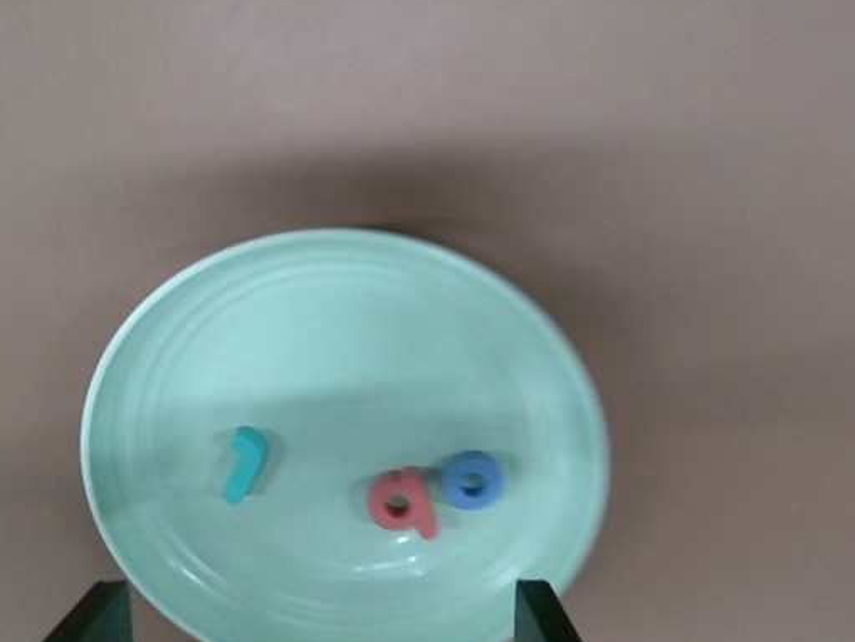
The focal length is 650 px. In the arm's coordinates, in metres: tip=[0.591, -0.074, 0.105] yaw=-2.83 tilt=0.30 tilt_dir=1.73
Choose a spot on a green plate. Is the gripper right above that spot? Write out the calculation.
Green plate: pixel (378, 353)
Spot straight below the gripper: (351, 406)
Gap right in the image ≈ 0.011 m
Gap up in the image ≈ 0.023 m
Image right, in the arm's axes = (cos(yaw), sin(yaw)) = (cos(-2.83), sin(-2.83)) = (-0.952, -0.307)
Image up, in the arm's axes = (-sin(yaw), cos(yaw)) = (0.307, -0.952)
Move = gap right × image right + gap up × image up = 0.011 × (-0.952, -0.307) + 0.023 × (0.307, -0.952) = (-0.003, -0.025) m
Target = tip + move = (0.591, -0.074) + (-0.003, -0.025) = (0.588, -0.099) m
Length of the move = √((-0.003)² + (-0.025)²) = 0.025 m
Lined up (within 0.02 m)? 0.025 ≥ 0.02, so no
